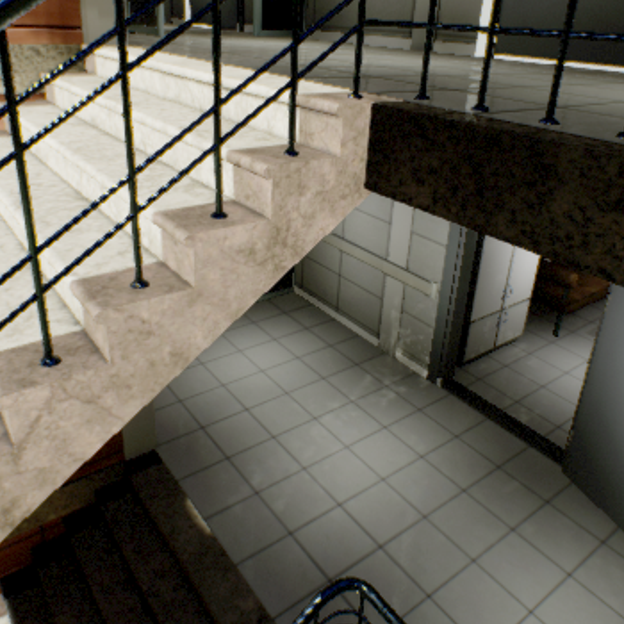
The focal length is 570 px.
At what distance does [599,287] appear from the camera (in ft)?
25.4

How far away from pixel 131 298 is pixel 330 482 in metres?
3.90

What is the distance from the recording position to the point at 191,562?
444cm

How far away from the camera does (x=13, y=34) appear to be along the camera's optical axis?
3.40 m

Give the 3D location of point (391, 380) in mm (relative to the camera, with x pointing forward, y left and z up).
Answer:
(6572, -910, -745)

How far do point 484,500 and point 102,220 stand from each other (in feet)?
13.7

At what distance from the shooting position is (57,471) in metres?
1.73

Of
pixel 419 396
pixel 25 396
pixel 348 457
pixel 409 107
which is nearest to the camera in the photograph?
pixel 25 396

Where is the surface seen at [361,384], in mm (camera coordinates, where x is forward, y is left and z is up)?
(6487, -558, -774)

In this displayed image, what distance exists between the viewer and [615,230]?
133cm

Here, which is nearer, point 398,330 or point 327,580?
point 327,580

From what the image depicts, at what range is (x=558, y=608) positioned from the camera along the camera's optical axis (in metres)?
4.24

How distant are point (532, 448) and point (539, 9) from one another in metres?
3.99

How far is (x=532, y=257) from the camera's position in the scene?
268 inches

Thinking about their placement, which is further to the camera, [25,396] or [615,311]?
[615,311]

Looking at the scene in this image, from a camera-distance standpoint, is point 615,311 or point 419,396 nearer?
point 615,311

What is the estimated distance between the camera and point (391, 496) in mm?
5075

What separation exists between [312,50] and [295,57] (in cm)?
303

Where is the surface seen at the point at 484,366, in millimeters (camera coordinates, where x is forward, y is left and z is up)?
(6919, -2076, -620)

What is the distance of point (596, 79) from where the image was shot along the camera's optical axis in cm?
329

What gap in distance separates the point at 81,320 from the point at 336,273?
5.80m

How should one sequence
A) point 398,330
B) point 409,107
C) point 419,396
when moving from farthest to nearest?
point 398,330, point 419,396, point 409,107

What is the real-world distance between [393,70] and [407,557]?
3.54 metres
